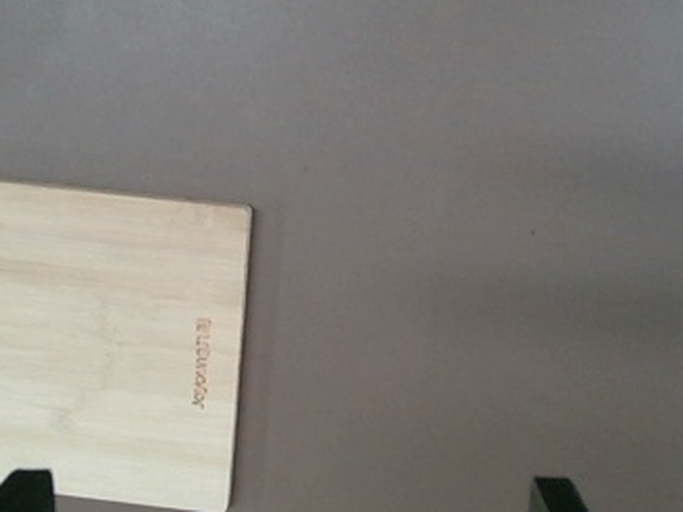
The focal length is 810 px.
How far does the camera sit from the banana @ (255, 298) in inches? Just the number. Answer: Not in the image
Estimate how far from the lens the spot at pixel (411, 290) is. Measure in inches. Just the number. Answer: 23.2
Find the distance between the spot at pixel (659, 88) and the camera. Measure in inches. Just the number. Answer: 21.6
